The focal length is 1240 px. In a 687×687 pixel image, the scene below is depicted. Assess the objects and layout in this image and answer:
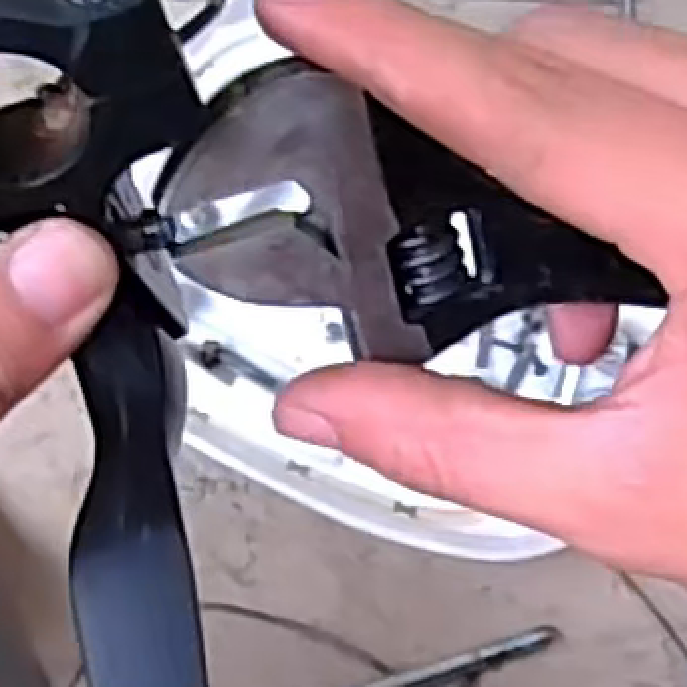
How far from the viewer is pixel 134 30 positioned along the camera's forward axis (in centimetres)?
17.5

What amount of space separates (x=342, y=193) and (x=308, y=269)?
0.014 m

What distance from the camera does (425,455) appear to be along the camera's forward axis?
0.657 feet

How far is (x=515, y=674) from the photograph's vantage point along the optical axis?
676mm

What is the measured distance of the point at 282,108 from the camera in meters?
0.194

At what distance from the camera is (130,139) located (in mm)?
186

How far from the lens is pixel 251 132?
0.636ft

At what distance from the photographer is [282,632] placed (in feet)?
2.214

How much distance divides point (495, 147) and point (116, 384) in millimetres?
78

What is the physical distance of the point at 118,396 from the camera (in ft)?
0.698

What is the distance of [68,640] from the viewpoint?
70.0 centimetres

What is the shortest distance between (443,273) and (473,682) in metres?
0.503

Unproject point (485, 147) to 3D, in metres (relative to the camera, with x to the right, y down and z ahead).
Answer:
(0.021, -0.028, 0.178)

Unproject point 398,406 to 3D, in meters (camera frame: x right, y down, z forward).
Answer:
(0.009, 0.010, 0.203)

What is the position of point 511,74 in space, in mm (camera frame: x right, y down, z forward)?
(24, -38, 177)

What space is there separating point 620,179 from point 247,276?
6.3 cm
